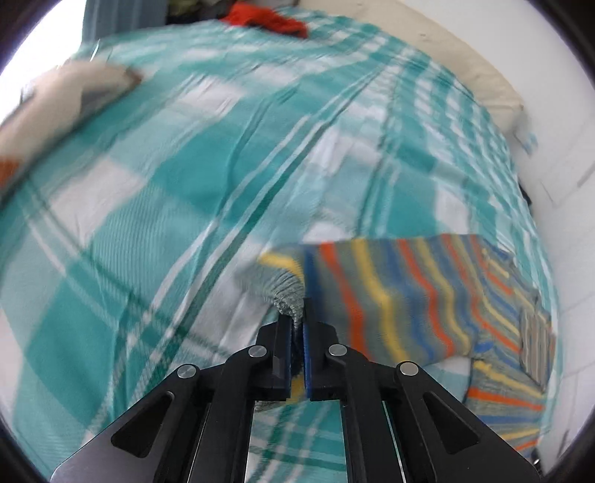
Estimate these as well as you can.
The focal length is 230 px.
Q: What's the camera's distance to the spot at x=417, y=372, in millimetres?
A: Approximately 61 mm.
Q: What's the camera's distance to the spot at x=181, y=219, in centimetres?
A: It's roughly 13.9 cm from the lens.
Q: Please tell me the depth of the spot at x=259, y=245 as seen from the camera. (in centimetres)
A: Its depth is about 14.8 cm.
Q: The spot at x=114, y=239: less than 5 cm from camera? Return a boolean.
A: False
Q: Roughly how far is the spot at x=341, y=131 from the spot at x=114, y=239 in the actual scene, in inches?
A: My estimate is 9.7 in.
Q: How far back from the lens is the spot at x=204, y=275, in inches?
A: The spot at x=204, y=275 sits about 5.0 in away.
